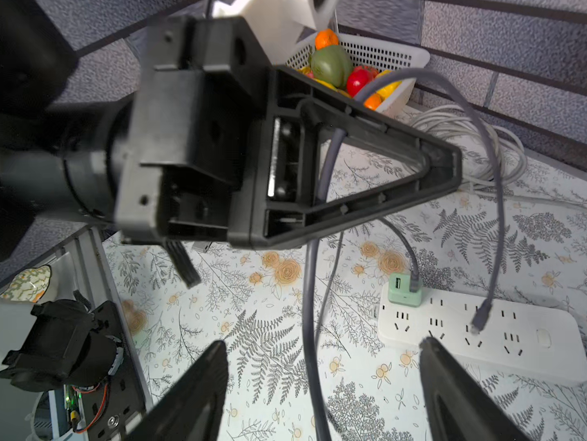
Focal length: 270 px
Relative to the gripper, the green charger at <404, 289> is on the right.
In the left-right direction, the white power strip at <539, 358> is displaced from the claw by 247 millimetres right.
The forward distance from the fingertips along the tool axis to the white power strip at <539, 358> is 142 millimetres.
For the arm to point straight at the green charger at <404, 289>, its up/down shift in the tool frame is 163 millimetres down.
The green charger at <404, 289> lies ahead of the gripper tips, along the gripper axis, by 200 millimetres.
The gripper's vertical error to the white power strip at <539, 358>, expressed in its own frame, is 204 millimetres down.
